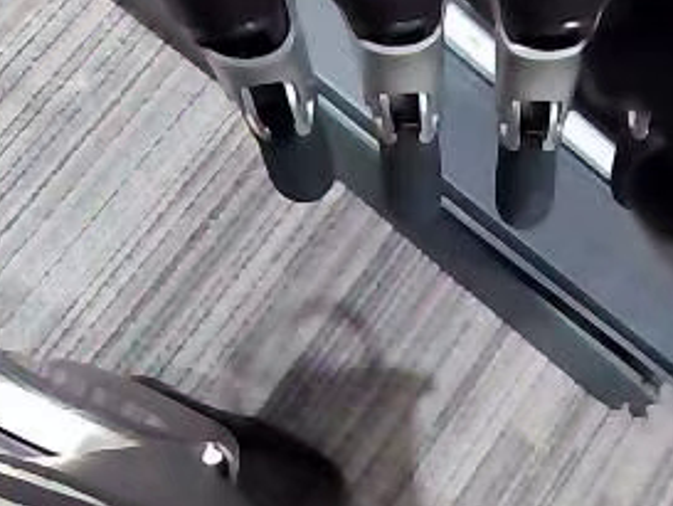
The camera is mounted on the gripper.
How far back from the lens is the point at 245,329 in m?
0.600
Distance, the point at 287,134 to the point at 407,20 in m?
0.034
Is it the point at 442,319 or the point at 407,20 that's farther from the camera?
point at 442,319
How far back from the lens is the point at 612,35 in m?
0.066
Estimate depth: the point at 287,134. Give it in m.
0.164
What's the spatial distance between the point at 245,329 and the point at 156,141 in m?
0.154
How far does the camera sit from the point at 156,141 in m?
0.628
